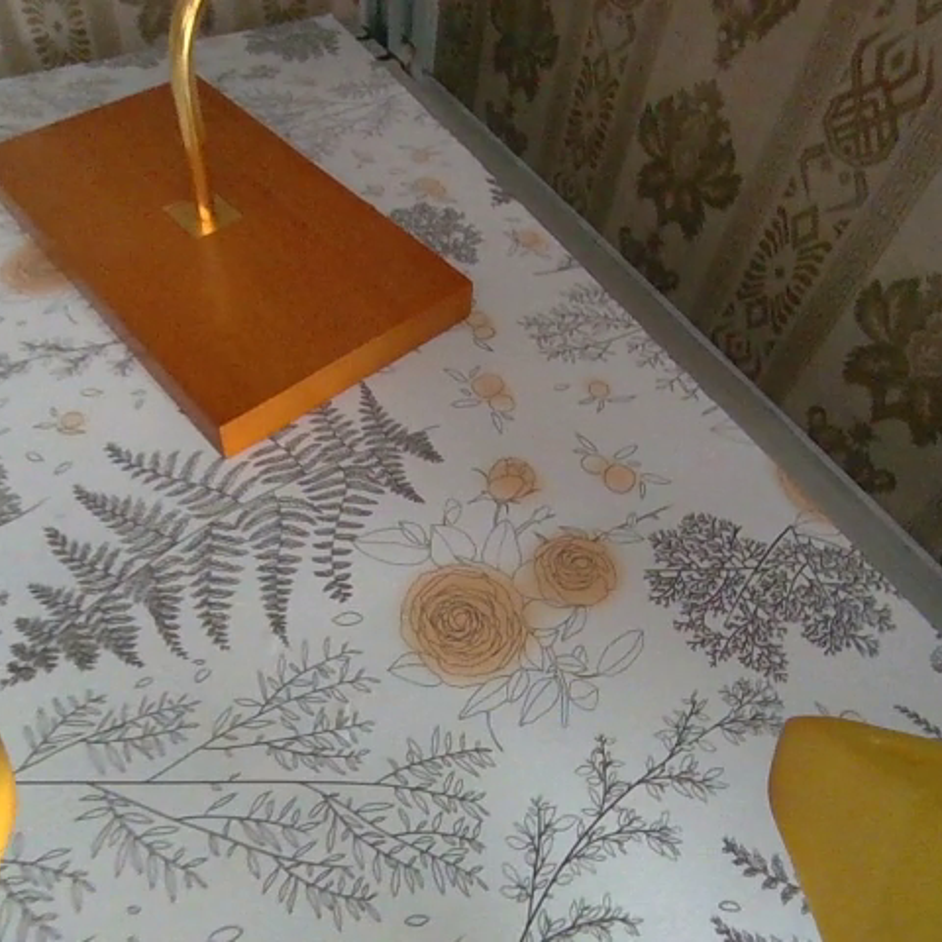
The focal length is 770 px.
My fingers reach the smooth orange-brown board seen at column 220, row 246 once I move 7 cm left, 2 cm up and 26 cm forward.
